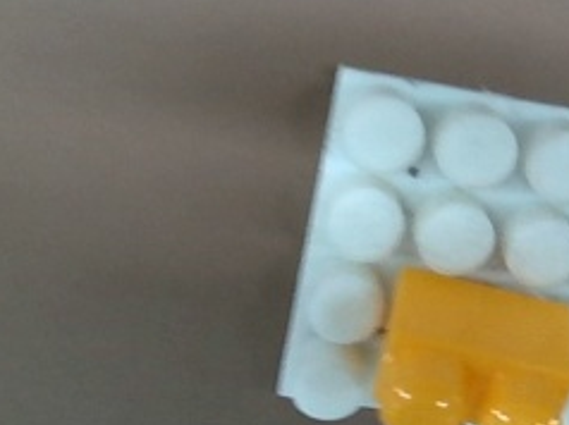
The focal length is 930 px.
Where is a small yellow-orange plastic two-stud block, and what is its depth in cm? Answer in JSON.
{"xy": [476, 354], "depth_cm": 29.7}
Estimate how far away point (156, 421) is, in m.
0.354
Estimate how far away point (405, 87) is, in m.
0.313
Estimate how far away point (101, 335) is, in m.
0.340
